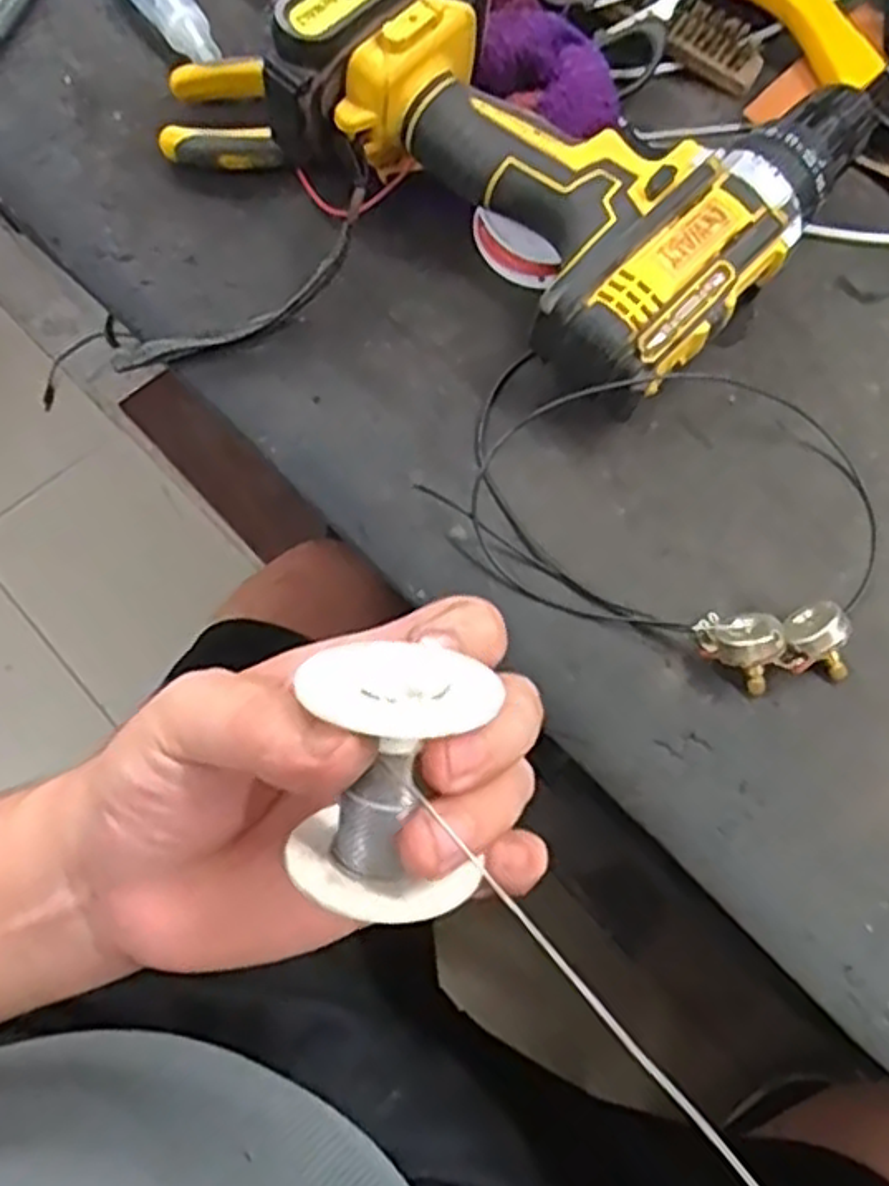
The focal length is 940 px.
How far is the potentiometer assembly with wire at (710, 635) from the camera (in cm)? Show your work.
Edges: (416, 484), (847, 674)
Actual span: about 18.4 cm
Apparent span = sqrt((847 - 416)^2 + (674 - 484)^2) = 471 px
Depth = focal length * actual span / apparent span = 940 * 18.4 / 471 = 36.7 cm
